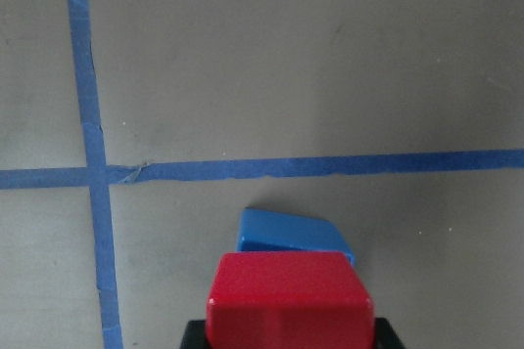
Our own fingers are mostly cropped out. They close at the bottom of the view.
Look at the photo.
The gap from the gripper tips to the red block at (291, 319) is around 28 millimeters.
